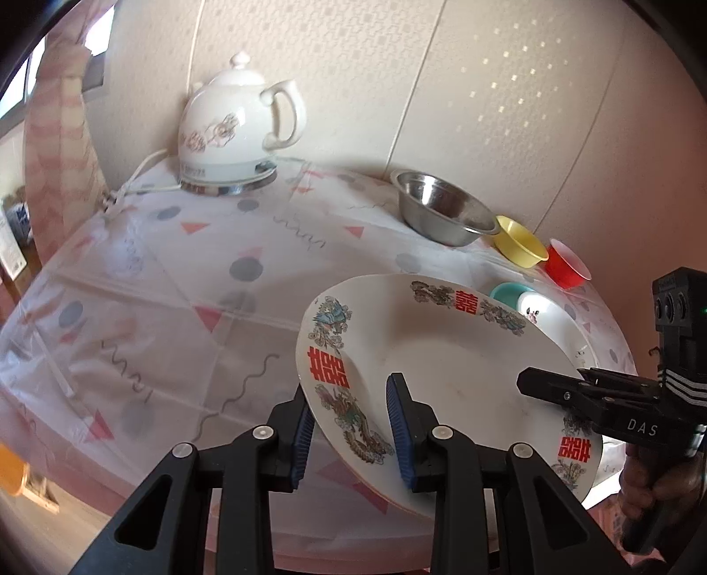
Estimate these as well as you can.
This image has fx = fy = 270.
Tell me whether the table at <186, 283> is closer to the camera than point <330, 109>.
Yes.
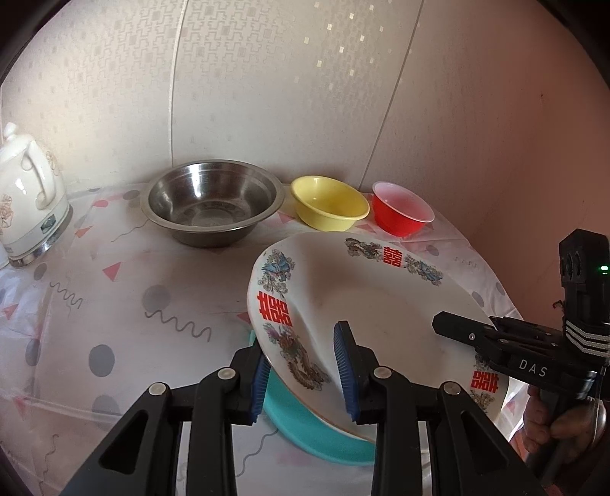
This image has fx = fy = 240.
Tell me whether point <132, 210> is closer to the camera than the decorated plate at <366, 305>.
No.
